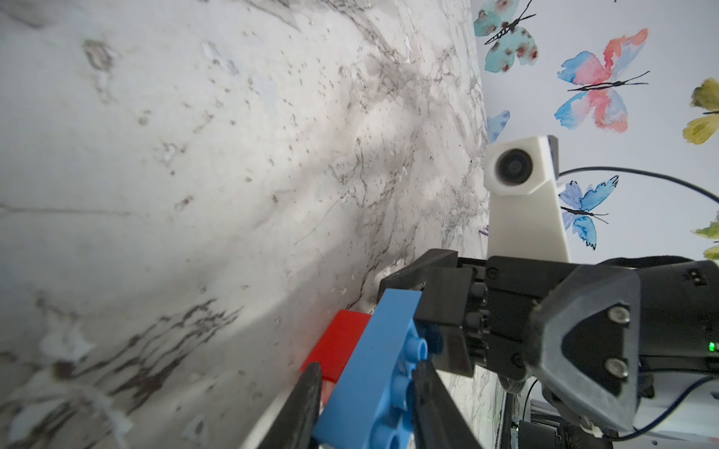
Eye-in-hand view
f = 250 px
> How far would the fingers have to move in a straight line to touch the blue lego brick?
About 2.1 centimeters straight-line.
